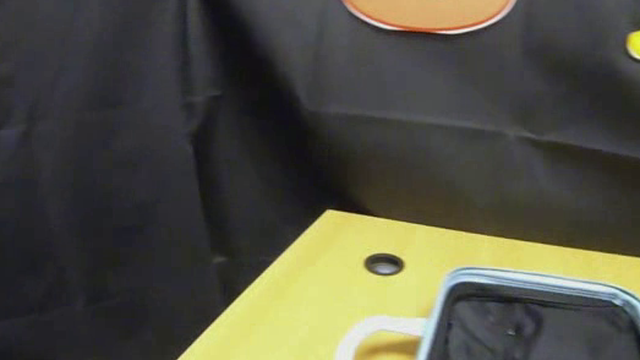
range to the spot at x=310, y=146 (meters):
0.618
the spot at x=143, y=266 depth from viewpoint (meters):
0.595
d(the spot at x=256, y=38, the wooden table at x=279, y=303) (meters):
0.437
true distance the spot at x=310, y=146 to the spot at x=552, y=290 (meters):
0.428
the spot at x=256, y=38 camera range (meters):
0.572
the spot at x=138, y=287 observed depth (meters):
0.595
